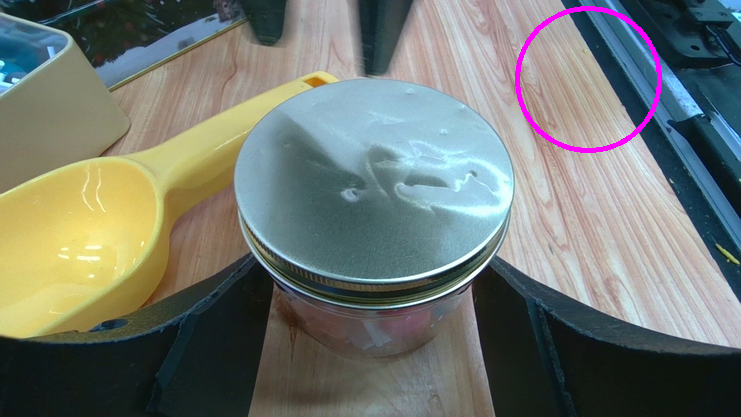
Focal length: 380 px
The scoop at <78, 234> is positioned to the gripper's left.
